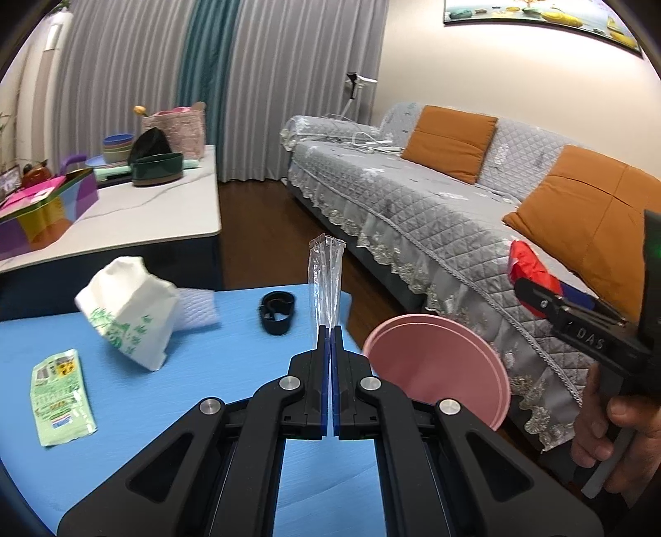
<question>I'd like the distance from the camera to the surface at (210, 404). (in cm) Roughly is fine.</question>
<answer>6</answer>
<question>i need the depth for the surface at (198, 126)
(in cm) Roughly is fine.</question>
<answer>66</answer>
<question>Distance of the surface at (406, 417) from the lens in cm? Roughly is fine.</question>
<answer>6</answer>
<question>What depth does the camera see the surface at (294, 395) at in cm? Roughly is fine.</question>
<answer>7</answer>
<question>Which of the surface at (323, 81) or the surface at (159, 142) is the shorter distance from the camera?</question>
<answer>surface at (159, 142)</answer>
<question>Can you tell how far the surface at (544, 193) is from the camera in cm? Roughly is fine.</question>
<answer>45</answer>
